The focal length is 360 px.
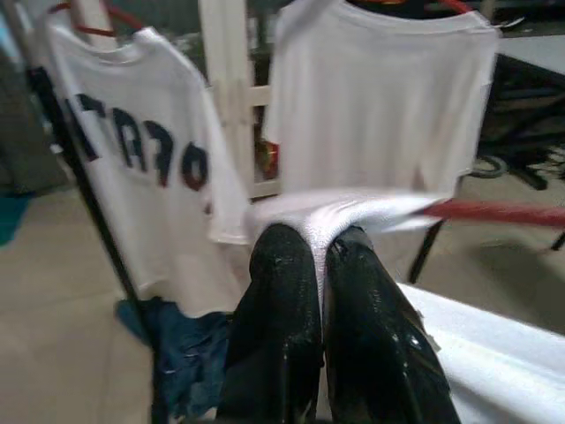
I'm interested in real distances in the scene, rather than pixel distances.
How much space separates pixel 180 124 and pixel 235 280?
339 mm

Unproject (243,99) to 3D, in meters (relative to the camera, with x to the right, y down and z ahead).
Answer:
(-0.129, -0.363, 1.125)

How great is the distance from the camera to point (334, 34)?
0.595 metres

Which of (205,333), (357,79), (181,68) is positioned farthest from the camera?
(205,333)

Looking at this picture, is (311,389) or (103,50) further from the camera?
(103,50)

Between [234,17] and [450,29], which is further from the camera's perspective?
[234,17]

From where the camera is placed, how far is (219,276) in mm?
696

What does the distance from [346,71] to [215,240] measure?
1.208 ft

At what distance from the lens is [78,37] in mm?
486

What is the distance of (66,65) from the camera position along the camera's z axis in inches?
20.11

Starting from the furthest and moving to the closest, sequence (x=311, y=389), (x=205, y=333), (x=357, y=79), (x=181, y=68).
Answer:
(x=205, y=333), (x=357, y=79), (x=181, y=68), (x=311, y=389)

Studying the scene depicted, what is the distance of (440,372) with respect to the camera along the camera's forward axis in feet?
0.198

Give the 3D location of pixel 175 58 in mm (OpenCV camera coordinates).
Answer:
(-129, -186, 423)

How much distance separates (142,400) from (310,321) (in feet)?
3.165

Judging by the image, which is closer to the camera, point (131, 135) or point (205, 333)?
point (131, 135)

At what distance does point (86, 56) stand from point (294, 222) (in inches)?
21.18

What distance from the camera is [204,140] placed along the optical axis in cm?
47.1

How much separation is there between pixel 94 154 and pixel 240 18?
634mm

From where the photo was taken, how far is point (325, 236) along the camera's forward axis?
0.080 meters

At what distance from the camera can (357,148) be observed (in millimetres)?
701

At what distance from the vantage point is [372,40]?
57.1 cm

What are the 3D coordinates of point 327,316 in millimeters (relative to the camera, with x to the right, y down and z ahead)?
(9, 20, 71)

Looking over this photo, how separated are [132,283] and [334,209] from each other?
2.575 ft
